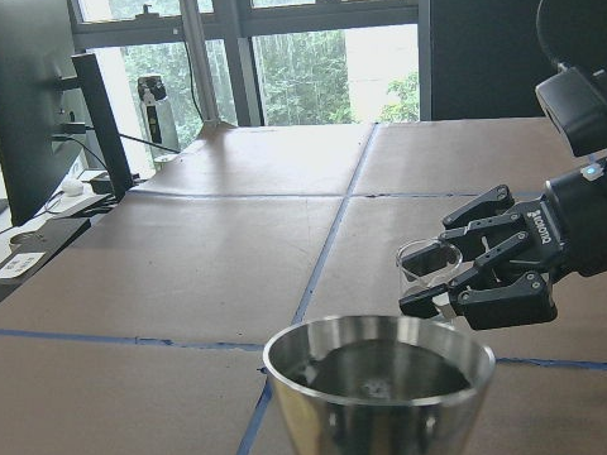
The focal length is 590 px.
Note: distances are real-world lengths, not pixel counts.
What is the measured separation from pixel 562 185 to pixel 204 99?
108.8cm

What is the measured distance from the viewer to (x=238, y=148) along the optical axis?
1254 mm

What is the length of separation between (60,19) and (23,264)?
0.470 meters

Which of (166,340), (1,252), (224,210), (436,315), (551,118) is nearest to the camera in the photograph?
(551,118)

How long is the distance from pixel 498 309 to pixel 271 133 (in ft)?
3.220

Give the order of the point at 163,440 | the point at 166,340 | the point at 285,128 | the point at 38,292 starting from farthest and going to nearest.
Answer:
the point at 285,128 → the point at 38,292 → the point at 166,340 → the point at 163,440

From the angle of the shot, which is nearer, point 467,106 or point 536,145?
point 536,145

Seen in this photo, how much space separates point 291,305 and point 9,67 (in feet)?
1.787

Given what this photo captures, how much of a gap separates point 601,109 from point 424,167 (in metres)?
0.701

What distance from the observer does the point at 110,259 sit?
2.799ft

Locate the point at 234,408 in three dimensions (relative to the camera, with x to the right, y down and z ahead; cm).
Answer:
(-6.4, 17.0, 54.7)

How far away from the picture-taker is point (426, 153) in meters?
1.105

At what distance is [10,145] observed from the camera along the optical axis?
0.866 metres

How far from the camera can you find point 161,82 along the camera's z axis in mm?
1354

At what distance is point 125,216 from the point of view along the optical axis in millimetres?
984

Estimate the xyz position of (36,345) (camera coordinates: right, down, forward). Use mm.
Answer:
(-304, 135, 677)

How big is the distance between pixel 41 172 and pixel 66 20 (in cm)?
35.1

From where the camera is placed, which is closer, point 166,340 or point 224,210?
point 166,340

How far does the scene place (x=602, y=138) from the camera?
34.5 cm

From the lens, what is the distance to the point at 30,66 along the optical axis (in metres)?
0.950

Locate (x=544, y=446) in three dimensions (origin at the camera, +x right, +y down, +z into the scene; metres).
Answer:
(0.194, 0.177, 0.460)

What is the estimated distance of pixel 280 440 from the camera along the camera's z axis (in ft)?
1.656

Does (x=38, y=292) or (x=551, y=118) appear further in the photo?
(x=38, y=292)
